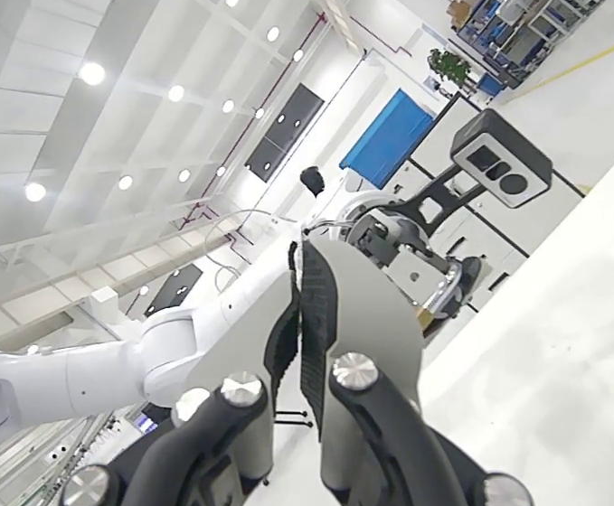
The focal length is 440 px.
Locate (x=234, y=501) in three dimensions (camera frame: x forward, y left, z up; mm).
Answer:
(83, 14, -49)

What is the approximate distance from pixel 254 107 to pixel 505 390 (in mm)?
6317

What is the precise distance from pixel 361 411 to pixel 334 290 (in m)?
0.034

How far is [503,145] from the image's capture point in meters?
0.285

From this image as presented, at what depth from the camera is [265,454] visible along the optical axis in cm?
8.7

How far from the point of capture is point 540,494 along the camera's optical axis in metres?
0.304

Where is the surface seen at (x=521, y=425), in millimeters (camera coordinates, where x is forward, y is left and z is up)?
(377, -186, -148)

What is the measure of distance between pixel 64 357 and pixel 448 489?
0.596 metres

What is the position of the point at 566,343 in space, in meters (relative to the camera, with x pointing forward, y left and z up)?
(0.401, -0.237, -0.082)

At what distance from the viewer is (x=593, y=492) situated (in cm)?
26.7

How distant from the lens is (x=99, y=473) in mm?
68

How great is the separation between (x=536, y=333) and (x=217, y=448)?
460 mm

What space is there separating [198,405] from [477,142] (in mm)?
265

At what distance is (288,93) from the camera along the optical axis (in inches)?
243.12

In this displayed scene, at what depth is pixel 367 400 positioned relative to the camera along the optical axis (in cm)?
8.1

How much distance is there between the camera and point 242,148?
6.290m

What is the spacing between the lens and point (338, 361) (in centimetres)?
8.9
